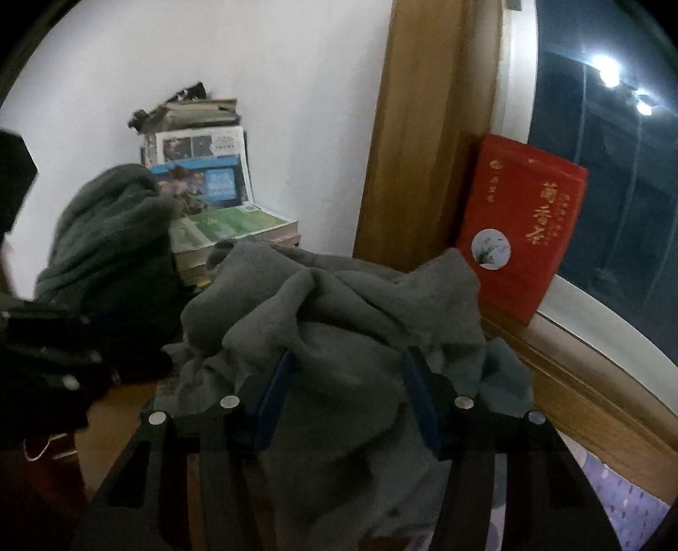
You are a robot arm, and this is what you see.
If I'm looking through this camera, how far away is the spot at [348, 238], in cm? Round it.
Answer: Roughly 35 cm
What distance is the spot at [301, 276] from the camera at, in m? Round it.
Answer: Roughly 0.15 m
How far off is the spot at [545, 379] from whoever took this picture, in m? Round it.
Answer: Roughly 0.19 m
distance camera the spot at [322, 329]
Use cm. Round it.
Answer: Roughly 14 cm
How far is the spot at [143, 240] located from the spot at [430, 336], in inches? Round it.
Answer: Roughly 12 in
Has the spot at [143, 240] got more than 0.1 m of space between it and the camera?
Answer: Yes
